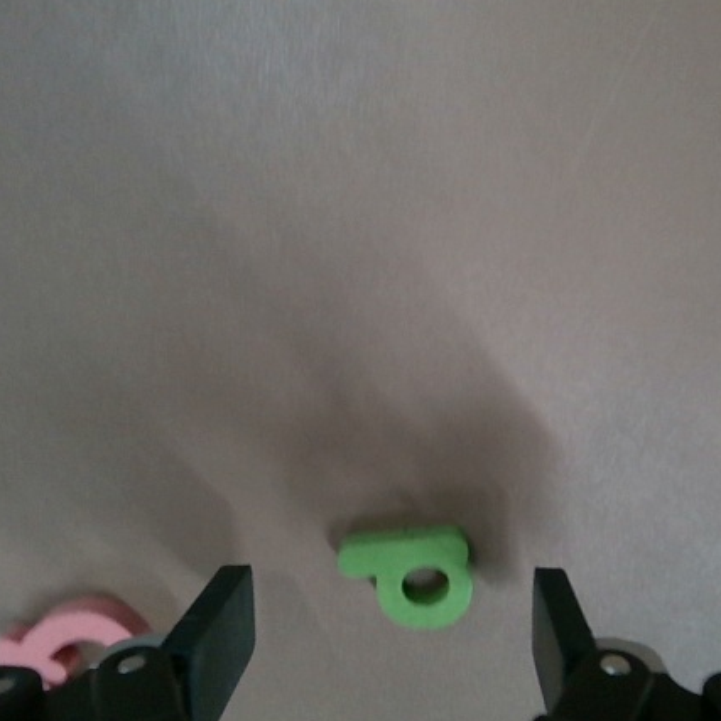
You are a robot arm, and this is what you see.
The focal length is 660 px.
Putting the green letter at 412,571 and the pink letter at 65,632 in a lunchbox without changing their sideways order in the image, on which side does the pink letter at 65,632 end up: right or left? Left
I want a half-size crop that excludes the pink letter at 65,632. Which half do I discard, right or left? Left
